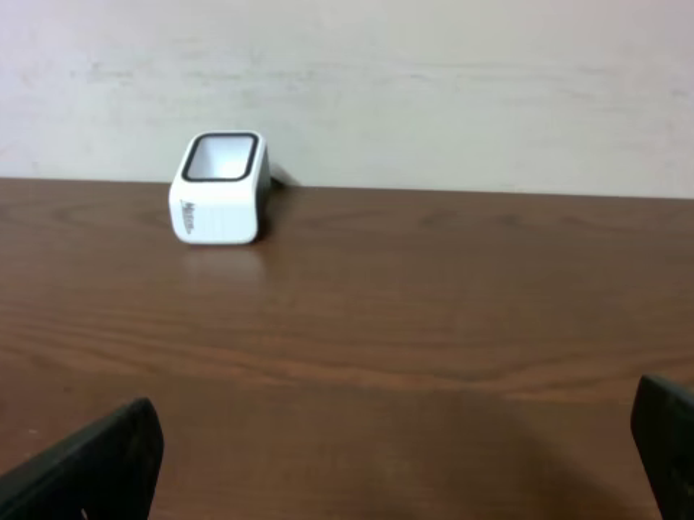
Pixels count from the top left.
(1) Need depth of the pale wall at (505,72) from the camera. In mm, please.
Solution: 510 millimeters
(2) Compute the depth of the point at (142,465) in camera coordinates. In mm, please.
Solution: 92 millimeters
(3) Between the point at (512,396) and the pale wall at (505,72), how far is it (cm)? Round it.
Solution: 37 centimeters
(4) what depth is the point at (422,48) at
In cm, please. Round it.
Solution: 51 centimeters
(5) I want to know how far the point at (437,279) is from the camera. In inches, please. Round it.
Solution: 17 inches
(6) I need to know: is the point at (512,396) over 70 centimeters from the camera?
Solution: no
